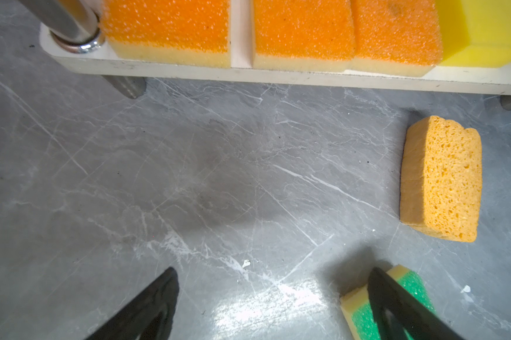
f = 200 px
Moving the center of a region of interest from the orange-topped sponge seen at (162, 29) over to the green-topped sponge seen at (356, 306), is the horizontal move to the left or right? Right
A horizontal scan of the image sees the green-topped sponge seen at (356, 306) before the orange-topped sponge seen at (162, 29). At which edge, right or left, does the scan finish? Left
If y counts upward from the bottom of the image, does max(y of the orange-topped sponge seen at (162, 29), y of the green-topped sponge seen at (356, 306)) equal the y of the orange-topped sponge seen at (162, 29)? Yes
